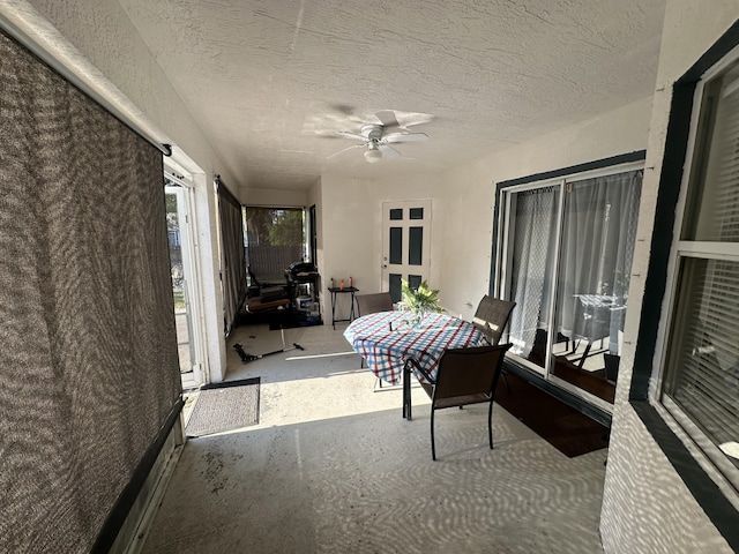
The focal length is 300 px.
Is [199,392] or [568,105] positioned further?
[199,392]

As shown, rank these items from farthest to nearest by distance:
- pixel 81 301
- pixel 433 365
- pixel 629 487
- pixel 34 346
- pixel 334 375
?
pixel 334 375, pixel 433 365, pixel 629 487, pixel 81 301, pixel 34 346

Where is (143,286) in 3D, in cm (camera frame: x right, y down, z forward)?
(-113, 5, 152)

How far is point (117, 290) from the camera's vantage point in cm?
127

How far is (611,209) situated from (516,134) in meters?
1.04

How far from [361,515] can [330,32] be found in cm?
242

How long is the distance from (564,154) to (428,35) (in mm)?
1895

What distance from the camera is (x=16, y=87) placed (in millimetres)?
781

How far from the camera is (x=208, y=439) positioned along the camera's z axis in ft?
7.23

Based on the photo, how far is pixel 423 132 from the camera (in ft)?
9.12

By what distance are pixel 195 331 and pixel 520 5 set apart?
316cm

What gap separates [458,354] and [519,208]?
226 cm

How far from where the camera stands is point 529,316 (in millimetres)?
3246

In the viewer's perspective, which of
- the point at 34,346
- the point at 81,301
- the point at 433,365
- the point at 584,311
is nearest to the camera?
the point at 34,346

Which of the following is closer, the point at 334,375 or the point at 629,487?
the point at 629,487

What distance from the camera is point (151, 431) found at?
1.57 meters

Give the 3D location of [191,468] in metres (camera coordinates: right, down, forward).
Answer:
(-1.14, 1.22, 1.94)

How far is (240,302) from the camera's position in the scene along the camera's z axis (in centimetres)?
521

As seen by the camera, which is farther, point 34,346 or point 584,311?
point 584,311

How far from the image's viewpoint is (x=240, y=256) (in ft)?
18.3

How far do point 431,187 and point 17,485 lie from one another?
4.65 m

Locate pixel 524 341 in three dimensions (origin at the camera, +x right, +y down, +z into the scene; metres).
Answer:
(1.68, 0.70, 3.29)

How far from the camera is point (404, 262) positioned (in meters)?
4.95
